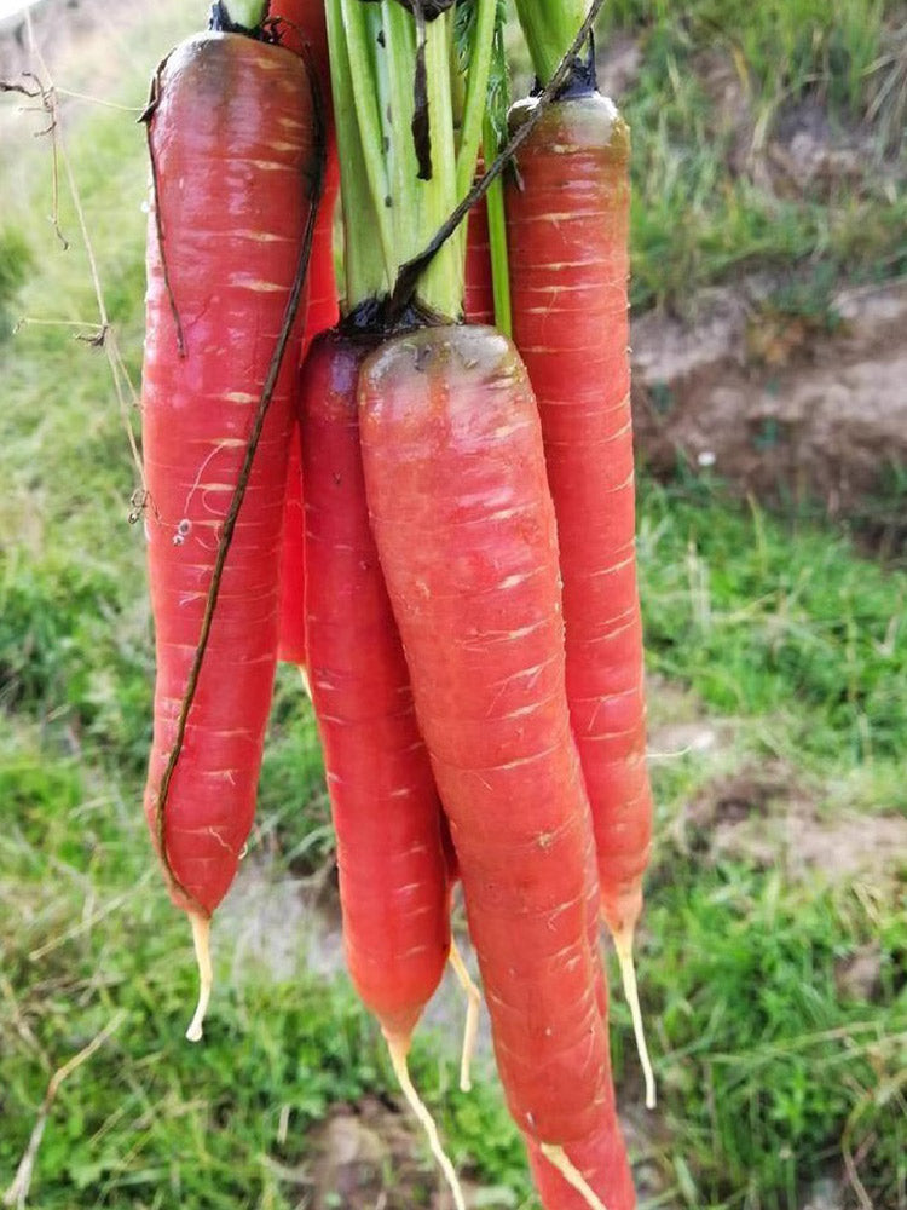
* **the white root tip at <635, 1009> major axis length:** 5 centimeters
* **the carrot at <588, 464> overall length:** 25 centimeters
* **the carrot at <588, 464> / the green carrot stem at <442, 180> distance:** 9 centimeters
